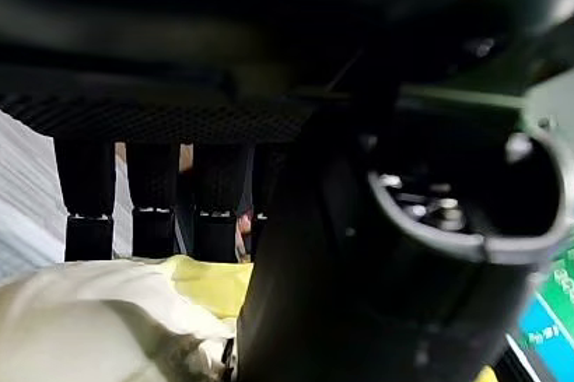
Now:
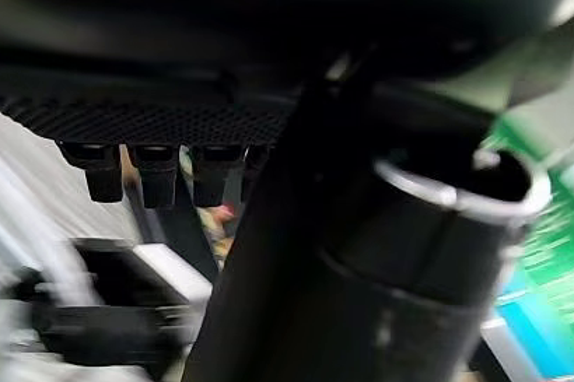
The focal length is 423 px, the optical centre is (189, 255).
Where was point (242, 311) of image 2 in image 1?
on the gripper
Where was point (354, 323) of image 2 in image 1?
on the gripper
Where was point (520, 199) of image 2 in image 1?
on the gripper
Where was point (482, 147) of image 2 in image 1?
on the gripper
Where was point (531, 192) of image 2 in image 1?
on the gripper
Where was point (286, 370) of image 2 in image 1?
on the gripper
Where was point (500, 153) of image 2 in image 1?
on the gripper
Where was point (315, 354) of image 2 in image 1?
on the gripper
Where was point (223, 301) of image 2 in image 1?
on the gripper
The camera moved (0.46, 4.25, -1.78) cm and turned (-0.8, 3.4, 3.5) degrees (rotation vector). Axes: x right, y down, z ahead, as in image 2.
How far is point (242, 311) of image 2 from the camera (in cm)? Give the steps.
Same point in image 1: it moves with the camera, so can't triangulate
Estimated depth ≈ 7.1 cm
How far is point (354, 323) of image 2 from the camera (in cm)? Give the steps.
Same point in image 1: it moves with the camera, so can't triangulate
Estimated depth ≈ 6.0 cm
